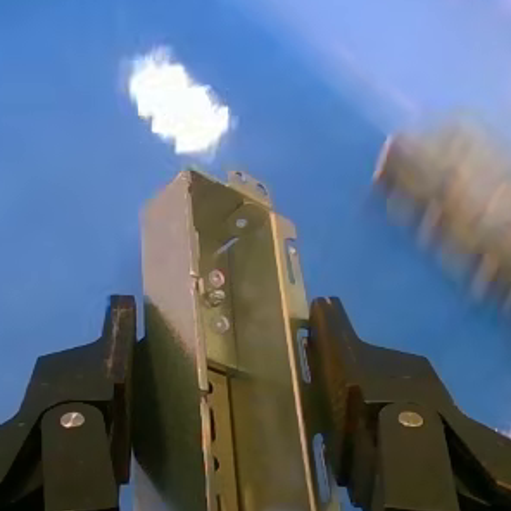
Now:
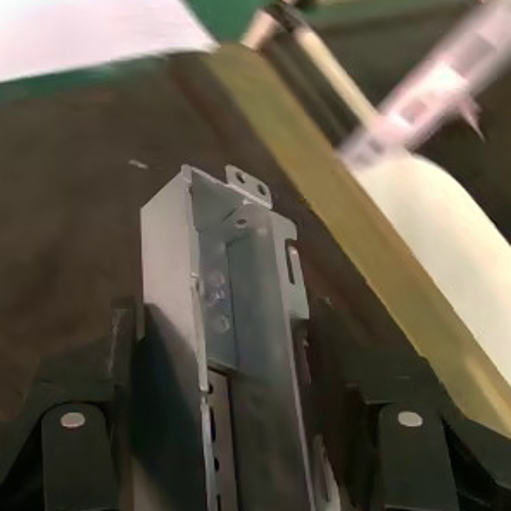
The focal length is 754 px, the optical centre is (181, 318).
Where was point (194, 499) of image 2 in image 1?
moved
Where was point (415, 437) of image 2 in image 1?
on the gripper
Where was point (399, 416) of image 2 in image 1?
on the gripper
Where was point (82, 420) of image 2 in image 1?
on the gripper
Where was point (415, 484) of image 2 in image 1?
on the gripper
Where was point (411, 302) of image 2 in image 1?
out of view
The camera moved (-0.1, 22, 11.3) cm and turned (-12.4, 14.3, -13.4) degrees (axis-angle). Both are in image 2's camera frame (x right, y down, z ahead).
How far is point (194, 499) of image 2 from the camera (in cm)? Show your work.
Same point in image 1: it moved, so can't triangulate
Depth by eye ≈ 13.8 cm
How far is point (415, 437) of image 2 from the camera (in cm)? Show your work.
Same point in image 1: it moves with the camera, so can't triangulate
Depth by eye ≈ 11.4 cm
